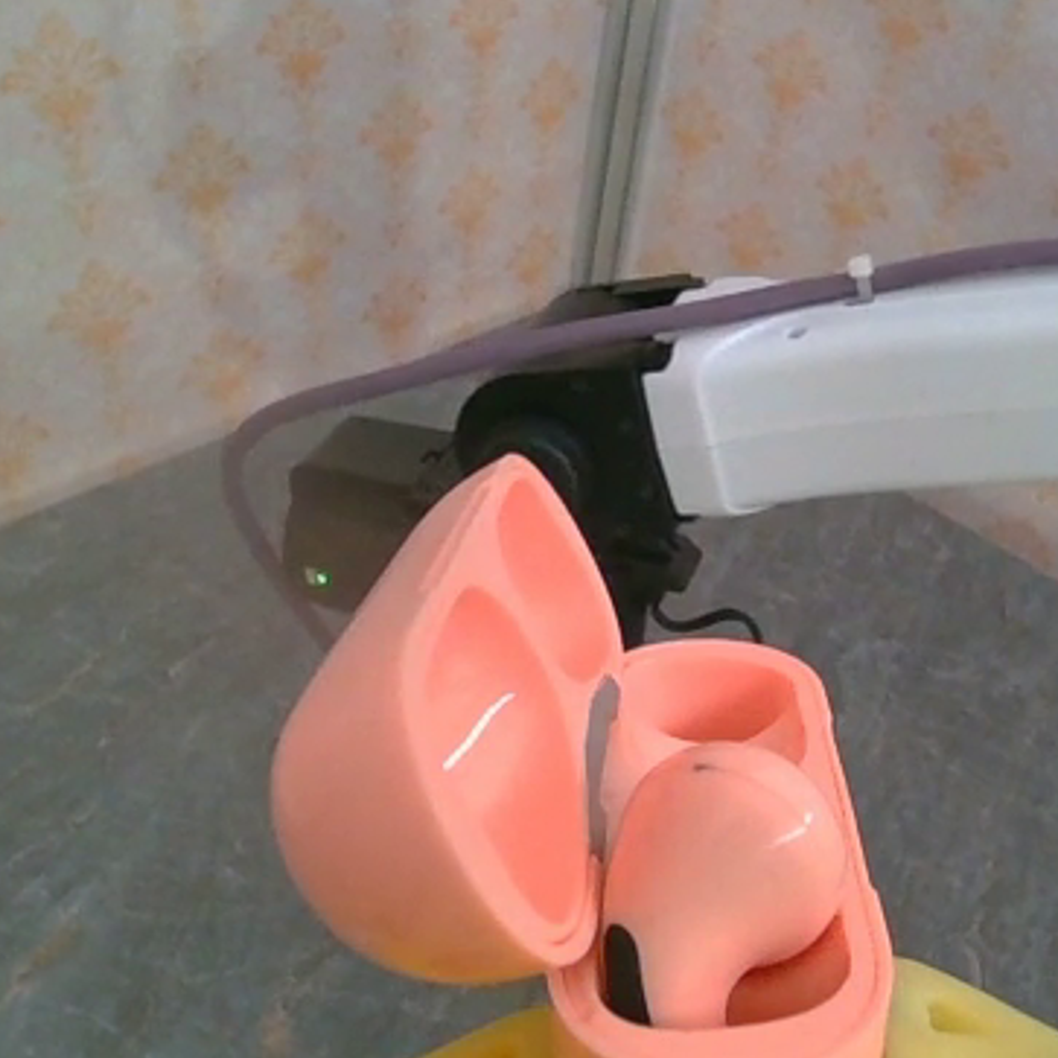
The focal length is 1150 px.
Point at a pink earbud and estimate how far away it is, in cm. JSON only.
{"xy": [727, 861], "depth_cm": 6.6}
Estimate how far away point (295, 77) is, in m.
0.653
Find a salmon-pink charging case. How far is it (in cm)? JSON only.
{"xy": [429, 782], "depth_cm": 5.6}
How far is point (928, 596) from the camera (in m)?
0.748
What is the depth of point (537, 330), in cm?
33.9
